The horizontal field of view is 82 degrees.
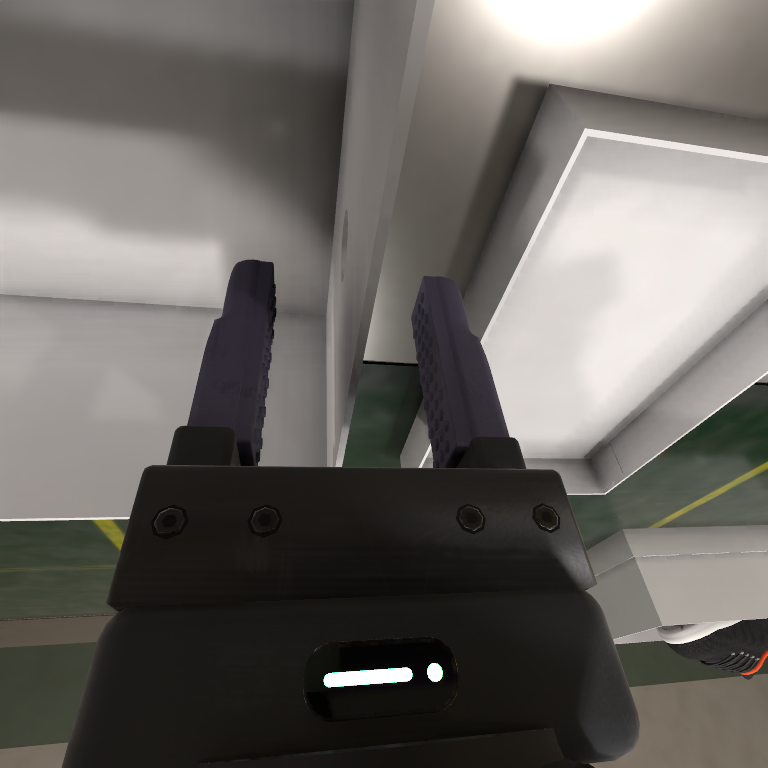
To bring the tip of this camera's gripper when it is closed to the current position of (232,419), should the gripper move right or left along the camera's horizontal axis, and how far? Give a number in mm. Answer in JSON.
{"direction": "left", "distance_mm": 19}

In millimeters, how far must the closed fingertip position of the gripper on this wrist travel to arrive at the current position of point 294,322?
109

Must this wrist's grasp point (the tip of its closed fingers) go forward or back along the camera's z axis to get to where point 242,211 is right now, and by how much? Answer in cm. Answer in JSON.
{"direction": "forward", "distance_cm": 6.0}

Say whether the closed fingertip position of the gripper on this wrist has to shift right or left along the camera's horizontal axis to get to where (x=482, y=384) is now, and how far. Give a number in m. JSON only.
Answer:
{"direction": "right", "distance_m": 0.033}

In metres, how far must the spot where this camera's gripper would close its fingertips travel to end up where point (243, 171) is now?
0.09

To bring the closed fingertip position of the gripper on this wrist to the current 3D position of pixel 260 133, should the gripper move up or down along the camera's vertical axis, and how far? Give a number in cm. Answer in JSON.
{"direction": "up", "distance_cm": 6.6}

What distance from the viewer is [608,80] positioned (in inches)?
6.31

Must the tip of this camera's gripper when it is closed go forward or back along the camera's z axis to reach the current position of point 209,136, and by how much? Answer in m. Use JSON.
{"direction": "forward", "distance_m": 0.035}

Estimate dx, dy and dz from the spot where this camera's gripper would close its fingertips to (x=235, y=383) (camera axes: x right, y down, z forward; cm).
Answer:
(-2.0, 2.7, -3.7)

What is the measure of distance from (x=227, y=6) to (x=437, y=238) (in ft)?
0.37

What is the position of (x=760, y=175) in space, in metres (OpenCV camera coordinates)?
(0.164, -0.091, 0.193)

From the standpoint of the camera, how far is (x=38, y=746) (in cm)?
235.2

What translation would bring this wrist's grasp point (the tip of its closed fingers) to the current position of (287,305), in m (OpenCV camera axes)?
(-0.040, -0.014, 0.103)

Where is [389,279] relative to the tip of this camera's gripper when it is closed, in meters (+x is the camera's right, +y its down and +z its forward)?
(0.013, -0.026, 0.098)

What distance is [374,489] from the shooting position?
0.230ft

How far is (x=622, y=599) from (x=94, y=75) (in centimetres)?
73.3

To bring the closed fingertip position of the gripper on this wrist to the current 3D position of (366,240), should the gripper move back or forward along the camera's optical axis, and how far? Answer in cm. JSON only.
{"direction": "back", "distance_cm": 4.1}

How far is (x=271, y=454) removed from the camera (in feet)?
0.60

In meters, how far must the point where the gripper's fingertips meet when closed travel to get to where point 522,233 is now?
0.09
